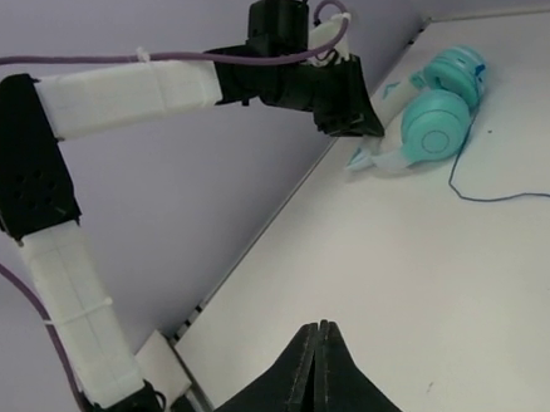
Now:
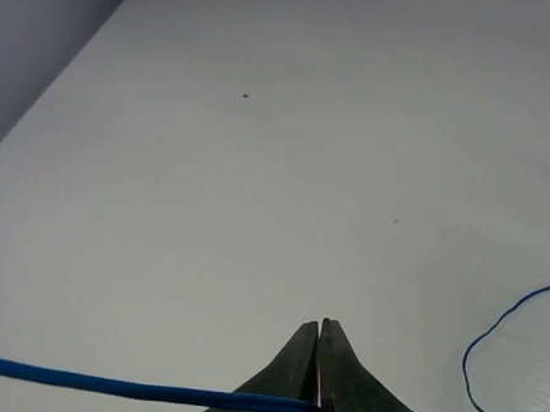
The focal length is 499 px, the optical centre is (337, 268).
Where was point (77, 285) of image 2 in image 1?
[376, 262]
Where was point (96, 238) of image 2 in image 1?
[388, 231]
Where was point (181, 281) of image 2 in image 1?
[456, 255]
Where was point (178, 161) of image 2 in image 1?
[447, 177]
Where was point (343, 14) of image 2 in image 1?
out of view
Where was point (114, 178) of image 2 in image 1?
[398, 192]
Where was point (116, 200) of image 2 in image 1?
[401, 206]
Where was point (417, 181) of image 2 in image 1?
out of view
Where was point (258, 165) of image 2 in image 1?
[512, 175]
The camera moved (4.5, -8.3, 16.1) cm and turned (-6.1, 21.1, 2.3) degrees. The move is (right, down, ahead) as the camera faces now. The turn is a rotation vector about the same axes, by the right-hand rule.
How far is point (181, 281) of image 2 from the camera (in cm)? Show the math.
Same point in image 1: (456, 255)
Lens distortion: small
Corrected for the turn = (456, 255) rotated by (6.1, -21.1, -2.3) degrees = (268, 201)
Disparity in x = 268 − 181 = 87 px
Pixels from centre = 268 − 337 = -69 px
Depth = (focal length × move right − pixels from centre × move ahead) ÷ disparity = (499 × 4.5 − (-69) × 16.1) ÷ 87 = (2245.5 − (-1110.9)) ÷ 87 = 3356.4 ÷ 87 = 38.6 cm
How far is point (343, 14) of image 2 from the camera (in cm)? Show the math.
Same point in image 1: out of view, so can't triangulate
Depth by eye ≈ 45.5 cm
